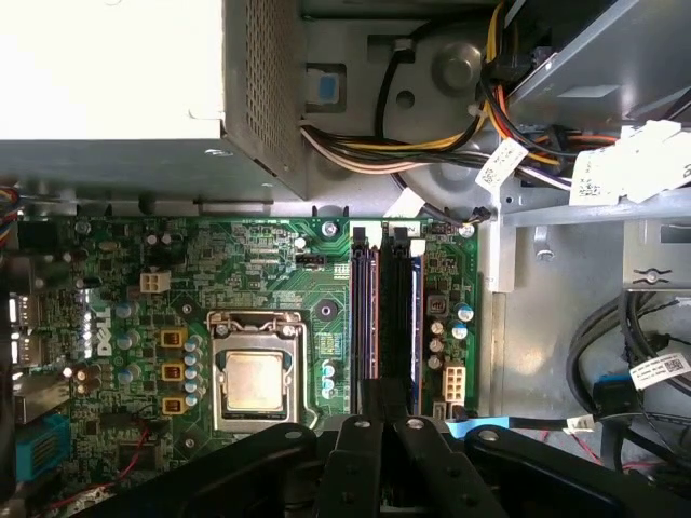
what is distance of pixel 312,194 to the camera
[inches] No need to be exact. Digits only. 9
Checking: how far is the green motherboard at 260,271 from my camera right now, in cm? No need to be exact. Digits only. 23
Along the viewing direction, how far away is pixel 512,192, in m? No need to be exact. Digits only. 0.23
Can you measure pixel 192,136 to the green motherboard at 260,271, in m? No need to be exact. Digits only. 0.15
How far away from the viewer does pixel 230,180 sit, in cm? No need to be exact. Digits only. 15
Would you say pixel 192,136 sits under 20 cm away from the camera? yep
